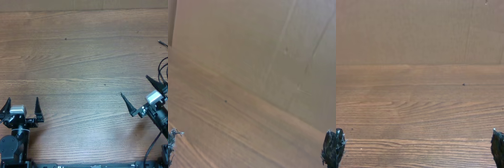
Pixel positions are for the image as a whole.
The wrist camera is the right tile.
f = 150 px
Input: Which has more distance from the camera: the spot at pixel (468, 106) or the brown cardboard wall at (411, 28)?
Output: The brown cardboard wall at (411, 28)
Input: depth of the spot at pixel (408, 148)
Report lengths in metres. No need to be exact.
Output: 0.28 metres
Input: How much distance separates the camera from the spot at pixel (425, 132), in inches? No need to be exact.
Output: 12 inches
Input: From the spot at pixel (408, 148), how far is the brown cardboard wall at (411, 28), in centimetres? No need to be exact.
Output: 43 centimetres
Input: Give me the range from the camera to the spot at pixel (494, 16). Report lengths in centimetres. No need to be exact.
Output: 54 centimetres
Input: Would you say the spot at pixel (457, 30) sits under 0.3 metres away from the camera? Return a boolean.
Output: False
